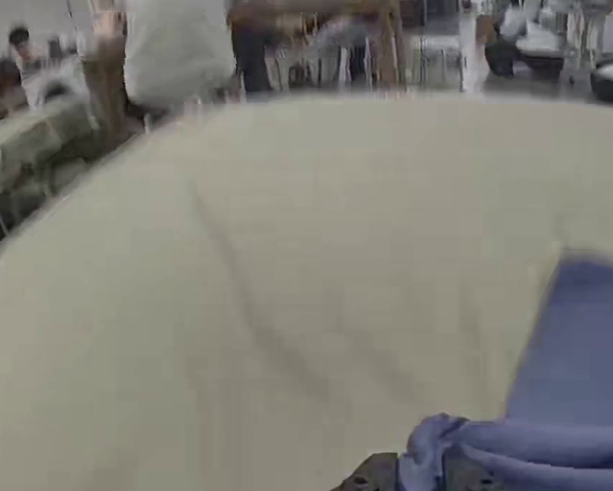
I want to know how far pixel [428, 286] is from the camera. (Unit: feet) Answer: 1.1 feet
Need depth of pixel [257, 65] from the camera. (Unit: feet) Answer: 8.0 feet
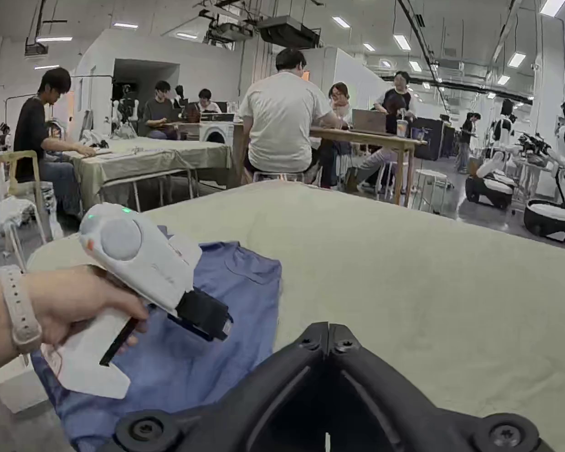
I want to know how far pixel [138, 333] is from the camera. (Unit: feet) Answer: 1.2 feet
Need depth of pixel [336, 49] from the camera. (Unit: feet) Answer: 19.2 feet
